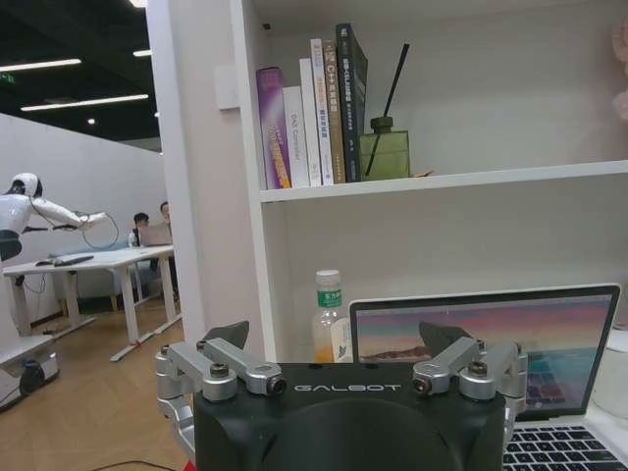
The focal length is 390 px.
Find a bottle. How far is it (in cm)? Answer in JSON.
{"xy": [328, 279], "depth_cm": 63.4}
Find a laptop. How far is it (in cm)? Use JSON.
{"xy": [561, 324], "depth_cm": 44.3}
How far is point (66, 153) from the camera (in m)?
4.561
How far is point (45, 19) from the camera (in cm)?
464.8
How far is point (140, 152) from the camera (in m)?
5.968
